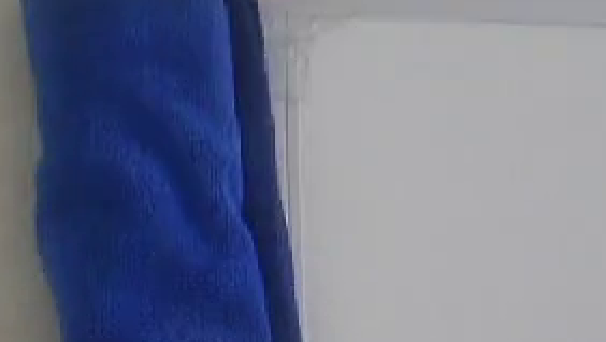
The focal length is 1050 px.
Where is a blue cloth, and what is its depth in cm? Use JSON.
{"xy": [149, 186], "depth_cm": 31.0}
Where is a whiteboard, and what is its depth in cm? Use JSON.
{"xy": [574, 209], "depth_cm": 35.9}
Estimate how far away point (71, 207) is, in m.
0.307
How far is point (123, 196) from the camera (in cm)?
30.7
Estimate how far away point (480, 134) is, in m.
0.361
